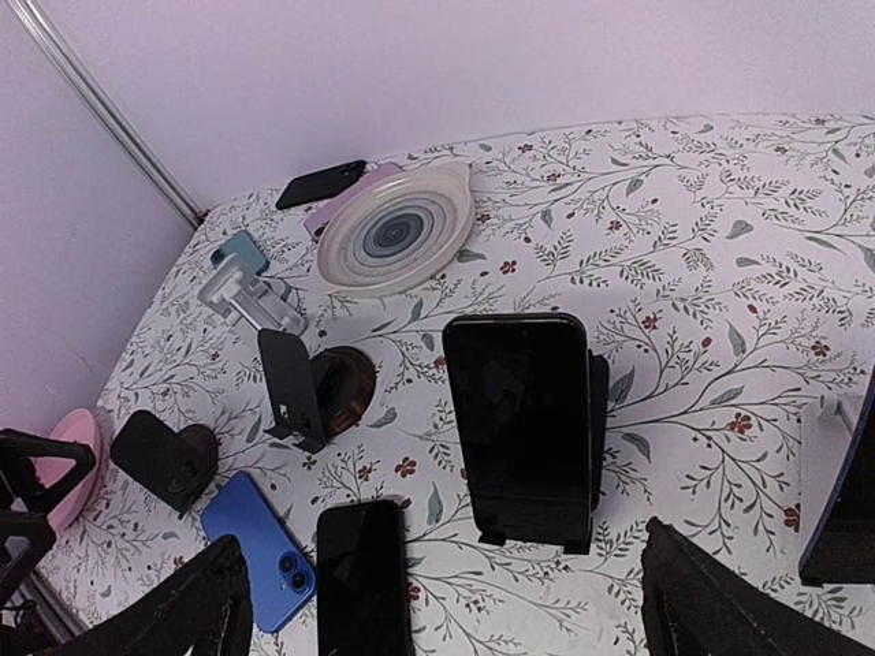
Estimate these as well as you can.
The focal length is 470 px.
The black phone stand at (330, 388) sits 0.320 m from the gripper's fingertips.
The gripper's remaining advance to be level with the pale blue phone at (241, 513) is 0.197 m.
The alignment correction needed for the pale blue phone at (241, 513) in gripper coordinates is 0.176 m left and 0.219 m down.
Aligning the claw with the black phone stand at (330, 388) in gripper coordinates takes 0.095 m left and 0.133 m down.
